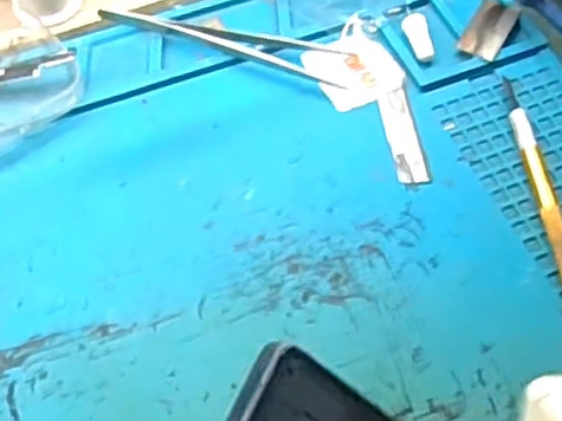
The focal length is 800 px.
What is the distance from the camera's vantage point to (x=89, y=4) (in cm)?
39.0

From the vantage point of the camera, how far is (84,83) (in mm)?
358

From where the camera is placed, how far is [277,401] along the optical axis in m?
0.185

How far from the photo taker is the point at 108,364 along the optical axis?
0.989 ft

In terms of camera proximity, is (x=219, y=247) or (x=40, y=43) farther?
(x=40, y=43)

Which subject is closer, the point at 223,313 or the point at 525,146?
the point at 223,313

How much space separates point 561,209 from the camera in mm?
340

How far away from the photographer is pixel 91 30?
37.5 cm

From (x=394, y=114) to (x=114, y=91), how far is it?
0.128 m

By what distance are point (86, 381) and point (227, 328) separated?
55 mm

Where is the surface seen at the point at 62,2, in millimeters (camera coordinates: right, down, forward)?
(-109, -104, 385)

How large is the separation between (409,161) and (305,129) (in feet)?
0.155

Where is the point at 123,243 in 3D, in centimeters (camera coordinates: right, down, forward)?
(-6.4, 1.3, 32.7)

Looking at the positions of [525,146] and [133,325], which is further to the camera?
[525,146]

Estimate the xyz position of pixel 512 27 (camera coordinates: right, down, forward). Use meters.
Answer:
(0.112, -0.088, 0.383)

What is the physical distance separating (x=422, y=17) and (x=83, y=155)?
0.572ft

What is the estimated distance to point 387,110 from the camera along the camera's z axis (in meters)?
0.362

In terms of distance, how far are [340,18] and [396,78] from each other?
4.2 cm

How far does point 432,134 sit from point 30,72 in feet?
0.598

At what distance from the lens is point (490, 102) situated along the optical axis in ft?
1.204

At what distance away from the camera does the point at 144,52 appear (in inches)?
14.54
